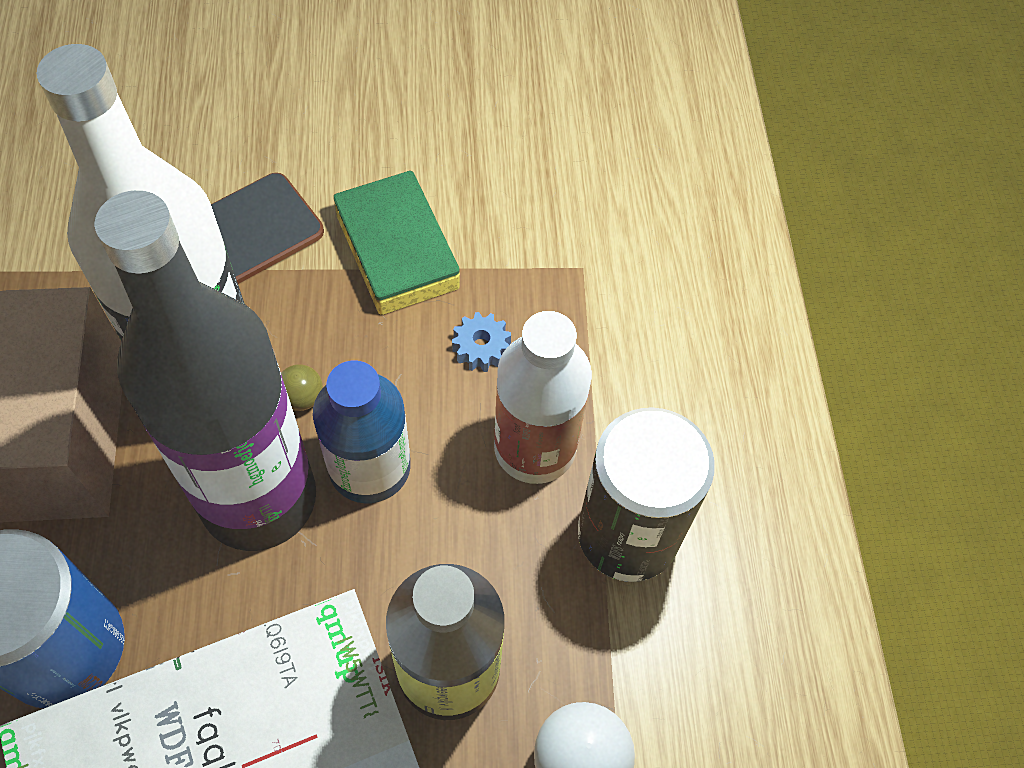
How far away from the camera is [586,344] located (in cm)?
78.0

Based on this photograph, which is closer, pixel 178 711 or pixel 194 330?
pixel 194 330

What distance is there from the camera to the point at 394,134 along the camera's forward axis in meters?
0.864

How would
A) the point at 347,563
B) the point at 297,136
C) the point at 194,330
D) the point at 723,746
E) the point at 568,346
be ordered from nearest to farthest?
the point at 194,330
the point at 568,346
the point at 723,746
the point at 347,563
the point at 297,136

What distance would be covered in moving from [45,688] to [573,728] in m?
0.291

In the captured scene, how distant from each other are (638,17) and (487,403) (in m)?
0.387

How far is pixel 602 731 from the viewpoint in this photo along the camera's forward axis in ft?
1.982

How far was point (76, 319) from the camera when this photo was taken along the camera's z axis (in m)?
0.679

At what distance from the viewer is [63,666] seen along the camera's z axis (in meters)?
0.599

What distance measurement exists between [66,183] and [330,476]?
0.326 metres

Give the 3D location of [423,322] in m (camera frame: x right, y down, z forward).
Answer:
(-0.063, -0.044, 0.784)

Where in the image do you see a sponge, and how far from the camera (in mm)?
(396,242), 783 mm

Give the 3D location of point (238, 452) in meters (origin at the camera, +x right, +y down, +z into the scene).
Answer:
(-0.143, 0.036, 0.577)

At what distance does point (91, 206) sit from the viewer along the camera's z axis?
54.7 centimetres

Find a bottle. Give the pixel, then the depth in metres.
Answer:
(446, 640), 0.550 metres

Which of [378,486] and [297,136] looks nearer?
[378,486]

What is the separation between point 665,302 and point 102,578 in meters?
0.423

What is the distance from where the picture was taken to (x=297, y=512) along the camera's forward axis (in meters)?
0.687

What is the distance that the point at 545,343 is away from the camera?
0.608 meters
